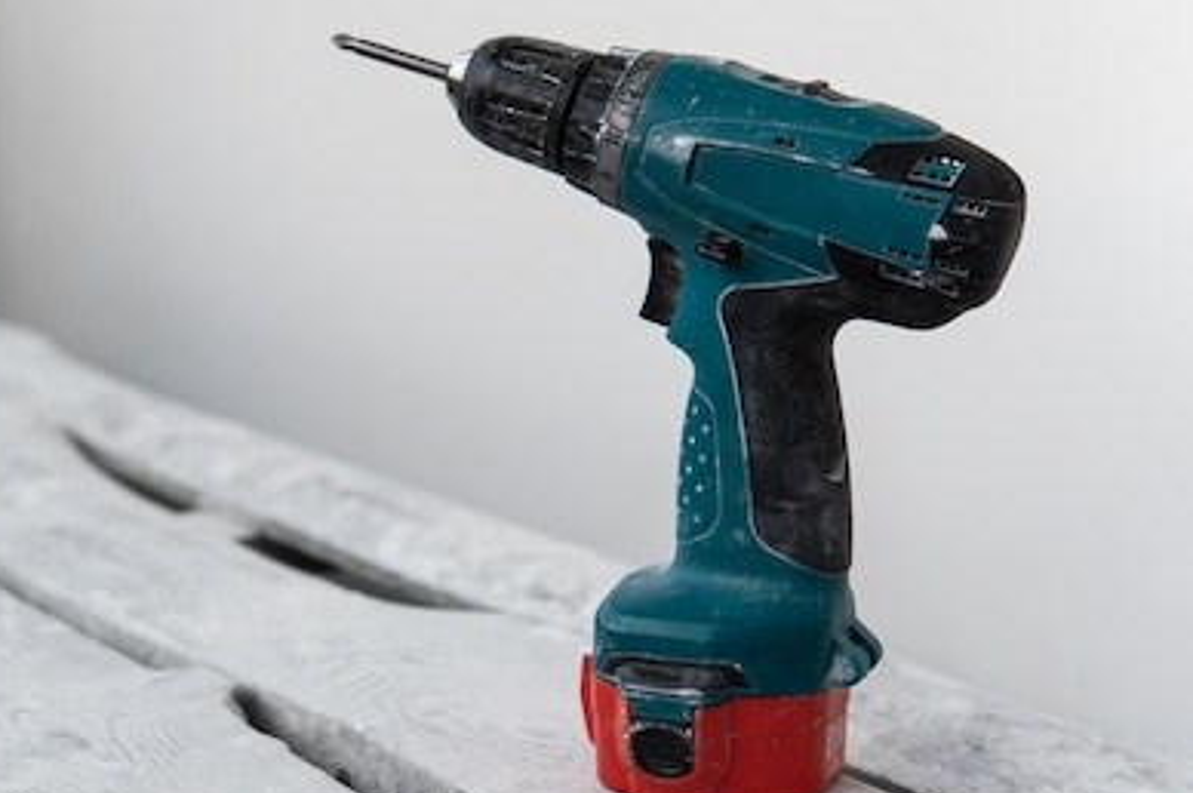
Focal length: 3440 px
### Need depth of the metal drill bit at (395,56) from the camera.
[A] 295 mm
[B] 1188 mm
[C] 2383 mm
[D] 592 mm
[B] 1188 mm

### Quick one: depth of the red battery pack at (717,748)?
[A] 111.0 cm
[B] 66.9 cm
[A] 111.0 cm

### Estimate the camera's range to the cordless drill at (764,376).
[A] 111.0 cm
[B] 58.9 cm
[A] 111.0 cm

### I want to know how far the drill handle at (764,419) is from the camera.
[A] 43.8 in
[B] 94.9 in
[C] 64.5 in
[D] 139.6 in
[A] 43.8 in

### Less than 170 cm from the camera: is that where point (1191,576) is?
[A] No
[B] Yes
[B] Yes

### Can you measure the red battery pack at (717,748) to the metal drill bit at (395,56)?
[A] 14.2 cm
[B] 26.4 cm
[B] 26.4 cm

